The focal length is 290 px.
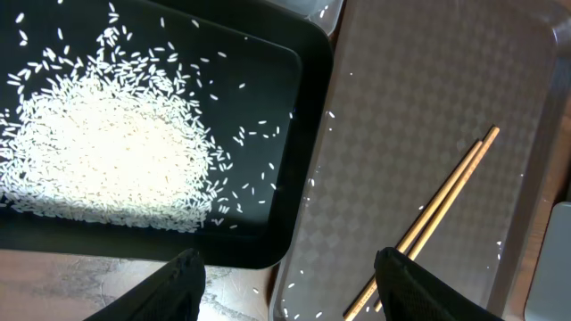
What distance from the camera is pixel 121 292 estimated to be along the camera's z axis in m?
0.230

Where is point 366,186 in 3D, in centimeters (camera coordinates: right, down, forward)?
(7.6, 2.5, 28.1)

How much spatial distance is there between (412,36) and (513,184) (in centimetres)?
22.1

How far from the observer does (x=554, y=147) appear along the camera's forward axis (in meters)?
0.363

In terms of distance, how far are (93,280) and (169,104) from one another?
149 millimetres

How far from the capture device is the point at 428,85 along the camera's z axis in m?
0.290

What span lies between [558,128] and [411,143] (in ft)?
0.684

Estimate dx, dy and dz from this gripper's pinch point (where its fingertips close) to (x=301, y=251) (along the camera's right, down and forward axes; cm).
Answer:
(1.3, 5.0, 17.3)

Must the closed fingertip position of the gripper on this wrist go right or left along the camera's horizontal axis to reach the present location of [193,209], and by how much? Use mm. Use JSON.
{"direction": "left", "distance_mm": 75}

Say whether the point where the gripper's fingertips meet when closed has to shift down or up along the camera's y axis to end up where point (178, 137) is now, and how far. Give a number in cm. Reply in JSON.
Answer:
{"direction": "up", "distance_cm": 5.2}

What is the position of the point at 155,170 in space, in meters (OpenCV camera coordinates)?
(-0.101, 0.007, 0.220)

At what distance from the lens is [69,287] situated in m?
0.218

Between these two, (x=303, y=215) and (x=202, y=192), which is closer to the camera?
(x=202, y=192)

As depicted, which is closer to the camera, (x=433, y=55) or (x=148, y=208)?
(x=148, y=208)

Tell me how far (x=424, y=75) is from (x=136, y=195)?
0.282 m

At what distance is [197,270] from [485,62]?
1.165ft

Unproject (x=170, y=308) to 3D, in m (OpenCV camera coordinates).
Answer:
(-0.030, 0.037, 0.073)

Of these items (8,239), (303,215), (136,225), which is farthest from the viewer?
(303,215)

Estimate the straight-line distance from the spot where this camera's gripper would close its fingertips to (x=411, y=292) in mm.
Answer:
42

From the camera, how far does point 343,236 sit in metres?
0.281

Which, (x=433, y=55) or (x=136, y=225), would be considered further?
(x=433, y=55)

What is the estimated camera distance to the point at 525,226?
34.7cm

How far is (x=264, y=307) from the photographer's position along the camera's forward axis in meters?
0.268

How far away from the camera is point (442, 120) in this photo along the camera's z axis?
300 millimetres

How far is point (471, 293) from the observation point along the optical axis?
344 millimetres

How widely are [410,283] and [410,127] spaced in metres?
0.249

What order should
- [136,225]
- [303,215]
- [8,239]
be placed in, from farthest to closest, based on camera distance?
[303,215] → [136,225] → [8,239]
